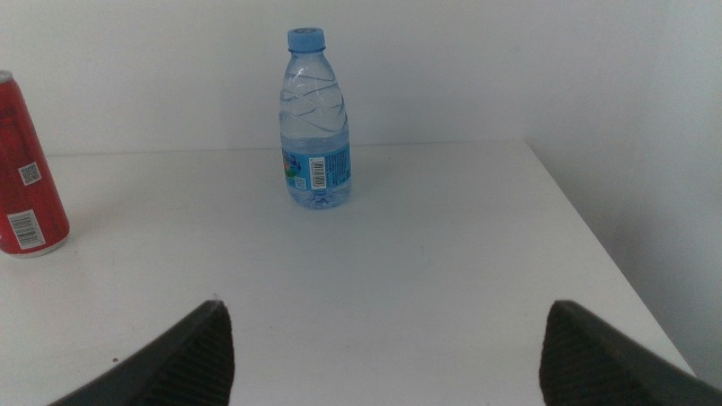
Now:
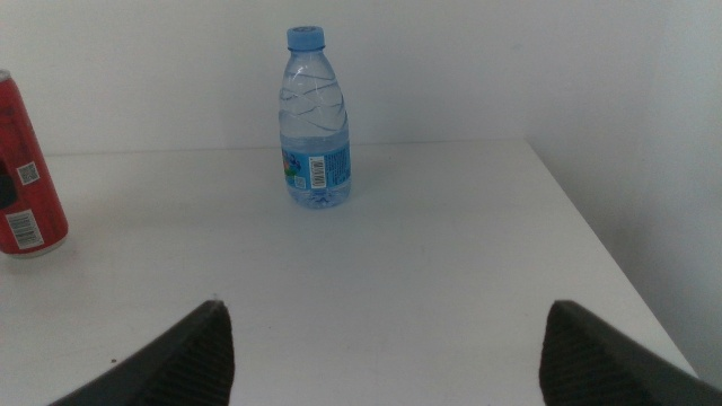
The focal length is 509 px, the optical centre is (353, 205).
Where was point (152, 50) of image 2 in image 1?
[153, 51]
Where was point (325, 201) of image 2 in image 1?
[325, 201]
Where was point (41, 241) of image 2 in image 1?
[42, 241]
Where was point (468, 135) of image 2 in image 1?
[468, 136]
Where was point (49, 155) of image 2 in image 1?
[49, 155]
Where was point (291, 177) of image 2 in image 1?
[291, 178]
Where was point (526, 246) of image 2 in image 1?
[525, 246]
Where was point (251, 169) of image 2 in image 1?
[251, 170]
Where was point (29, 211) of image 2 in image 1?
[31, 211]
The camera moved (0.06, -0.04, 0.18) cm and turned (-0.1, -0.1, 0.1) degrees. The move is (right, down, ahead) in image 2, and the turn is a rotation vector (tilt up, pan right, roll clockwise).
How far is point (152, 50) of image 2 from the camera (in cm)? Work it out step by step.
Same point in image 1: (153, 51)
Lens distortion: small
Corrected for the turn = (153, 51) rotated by (0.1, 0.1, -0.1) degrees = (154, 50)
Disparity in x = 154 - 152 = 2 px, too small to triangulate
Depth ≈ 57.6 cm
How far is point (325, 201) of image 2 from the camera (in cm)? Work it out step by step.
Same point in image 1: (325, 201)
Lens distortion: small
Corrected for the turn = (325, 201) rotated by (0.1, 0.1, -0.1) degrees = (326, 200)
Disparity in x = 326 - 325 = 1 px, too small to triangulate
Depth ≈ 49.9 cm
